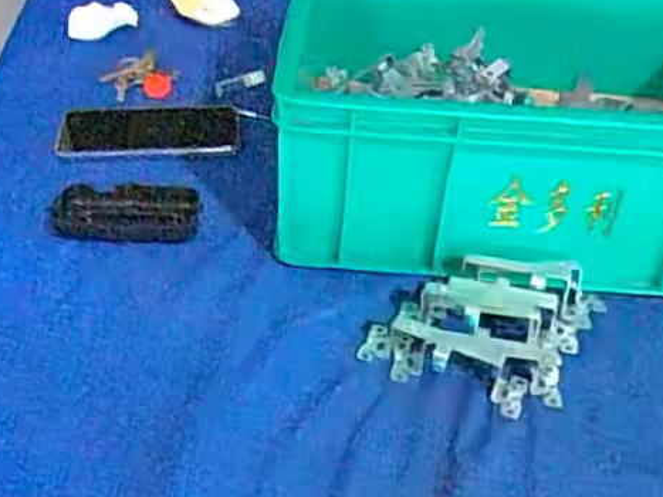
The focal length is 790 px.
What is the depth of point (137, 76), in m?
0.798
